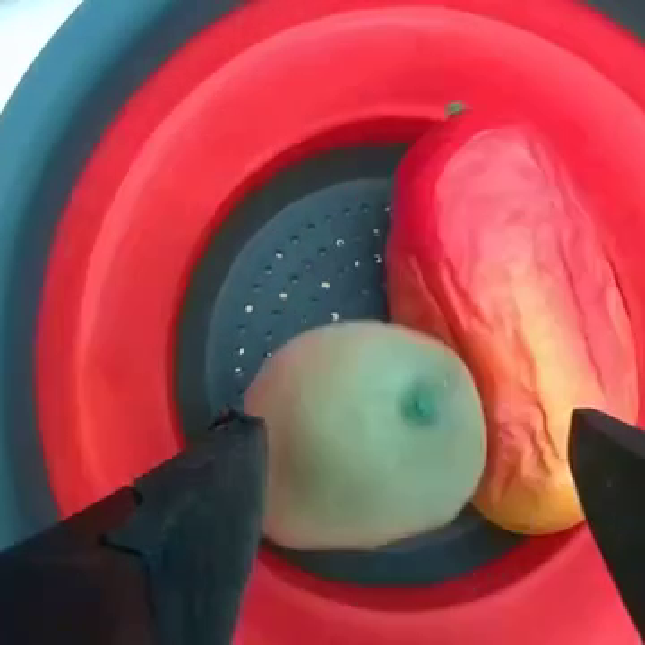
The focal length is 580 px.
1. For someone standing opposite the camera and facing it, is the red-orange long fruit near 520,307 to their right or left of the pale green fruit near 368,430?
left
2. Counting the red-orange long fruit near 520,307 and the pale green fruit near 368,430, how many lie further left in the image than the pale green fruit near 368,430: one or none?
none
